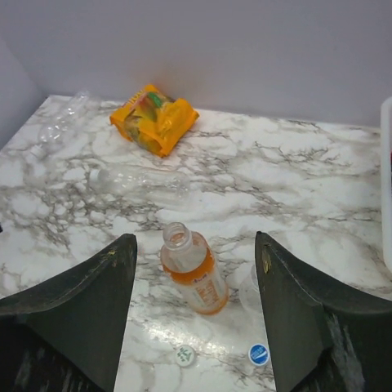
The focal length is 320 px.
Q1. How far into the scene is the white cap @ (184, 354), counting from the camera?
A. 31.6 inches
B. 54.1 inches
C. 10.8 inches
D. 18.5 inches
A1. D

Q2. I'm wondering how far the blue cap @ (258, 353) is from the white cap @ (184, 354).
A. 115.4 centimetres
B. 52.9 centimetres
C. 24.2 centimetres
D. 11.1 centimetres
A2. D

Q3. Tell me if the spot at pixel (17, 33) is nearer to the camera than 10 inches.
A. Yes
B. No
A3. B

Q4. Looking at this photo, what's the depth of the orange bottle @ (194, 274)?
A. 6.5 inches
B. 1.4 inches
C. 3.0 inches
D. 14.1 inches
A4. D

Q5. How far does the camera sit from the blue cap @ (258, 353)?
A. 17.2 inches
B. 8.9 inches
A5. A

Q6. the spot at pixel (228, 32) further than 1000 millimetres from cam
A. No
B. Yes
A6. A

